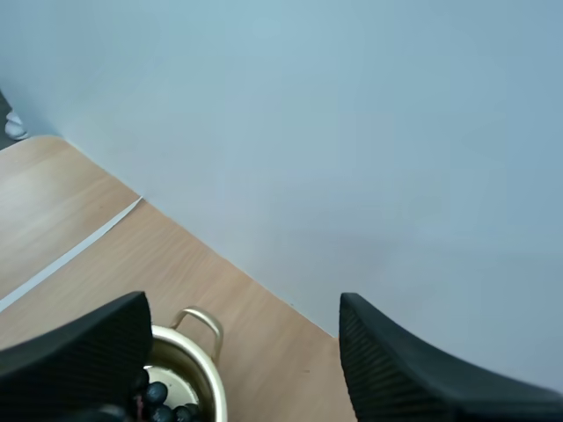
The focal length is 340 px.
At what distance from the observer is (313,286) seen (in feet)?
1.244

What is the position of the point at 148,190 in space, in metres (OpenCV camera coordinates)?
(-0.189, -0.034, 0.474)

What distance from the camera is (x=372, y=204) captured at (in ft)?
0.823

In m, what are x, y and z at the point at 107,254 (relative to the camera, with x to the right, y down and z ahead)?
(-0.227, 0.052, 0.437)

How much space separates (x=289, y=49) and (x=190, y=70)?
10.2 centimetres

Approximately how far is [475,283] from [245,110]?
0.696 feet

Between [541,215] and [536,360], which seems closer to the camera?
[541,215]

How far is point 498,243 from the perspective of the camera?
209 millimetres

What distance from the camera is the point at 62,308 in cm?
38.9

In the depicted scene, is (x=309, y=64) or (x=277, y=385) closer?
(x=309, y=64)

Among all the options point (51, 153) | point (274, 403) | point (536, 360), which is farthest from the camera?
point (51, 153)

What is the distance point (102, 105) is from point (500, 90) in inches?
15.78

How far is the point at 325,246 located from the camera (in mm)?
320

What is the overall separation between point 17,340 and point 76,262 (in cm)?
10.1

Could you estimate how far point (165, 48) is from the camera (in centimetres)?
26.8

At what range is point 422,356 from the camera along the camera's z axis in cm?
7.0

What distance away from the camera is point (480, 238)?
0.703 ft
